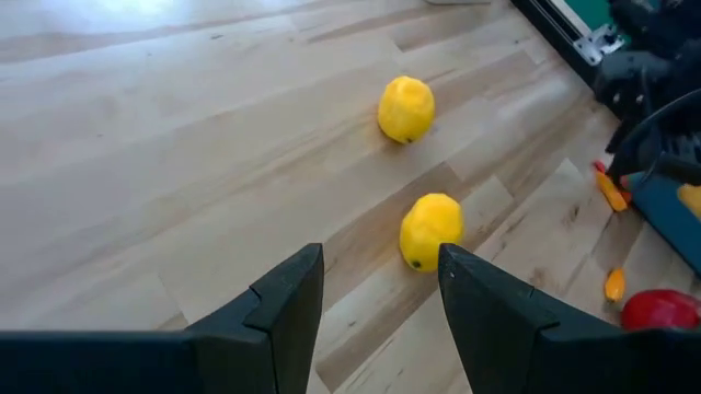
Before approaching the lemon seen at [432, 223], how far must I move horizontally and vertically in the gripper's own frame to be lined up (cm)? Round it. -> 5 right and 5 down
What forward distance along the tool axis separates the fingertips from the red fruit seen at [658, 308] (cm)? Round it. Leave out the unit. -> 18
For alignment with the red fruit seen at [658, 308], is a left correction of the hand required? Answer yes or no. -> no
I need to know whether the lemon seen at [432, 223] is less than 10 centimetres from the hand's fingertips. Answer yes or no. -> no
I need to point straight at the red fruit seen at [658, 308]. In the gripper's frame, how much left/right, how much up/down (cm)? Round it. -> 28 right and 15 down
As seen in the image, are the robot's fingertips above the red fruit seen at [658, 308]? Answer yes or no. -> yes
